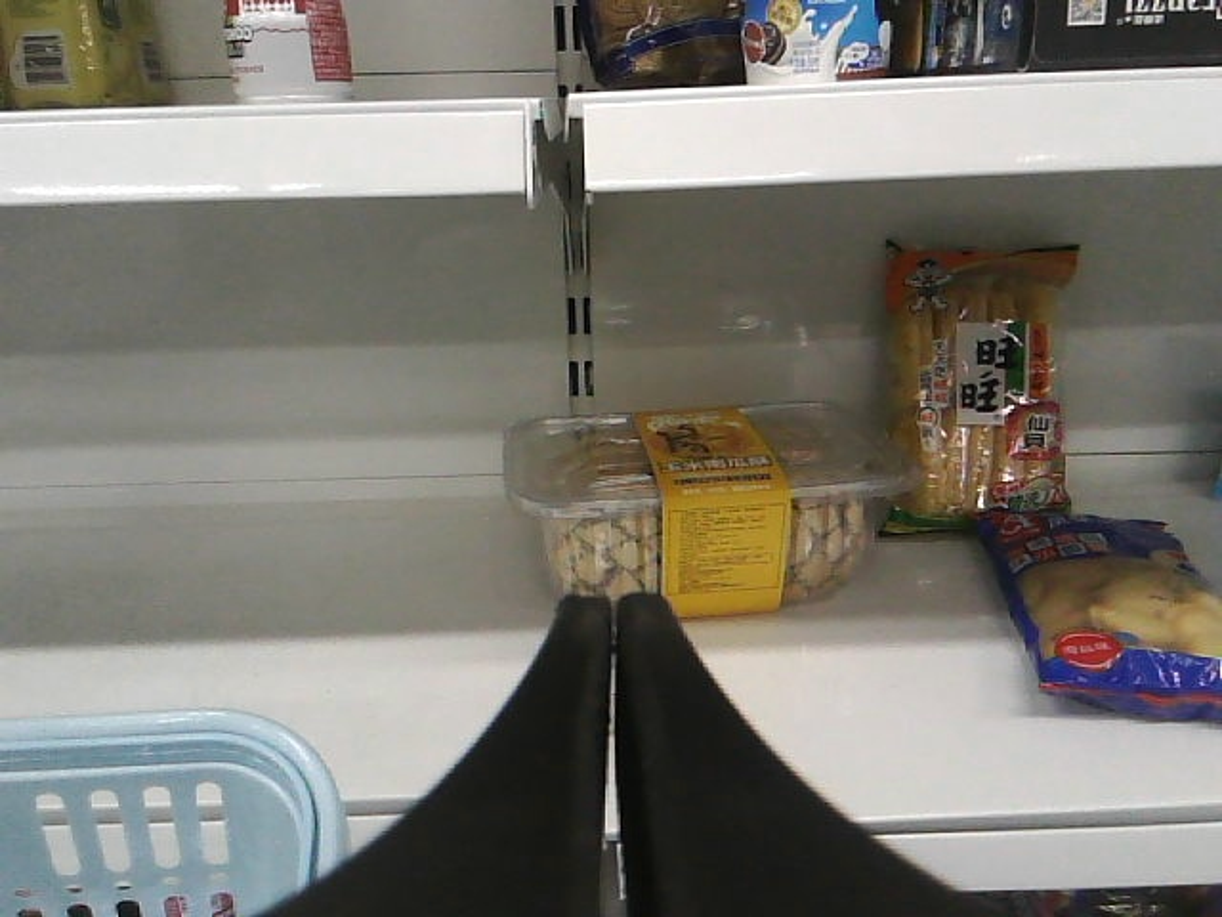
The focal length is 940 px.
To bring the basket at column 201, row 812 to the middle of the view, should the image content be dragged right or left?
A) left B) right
B) right
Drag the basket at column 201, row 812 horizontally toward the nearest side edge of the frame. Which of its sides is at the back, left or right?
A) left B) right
B) right
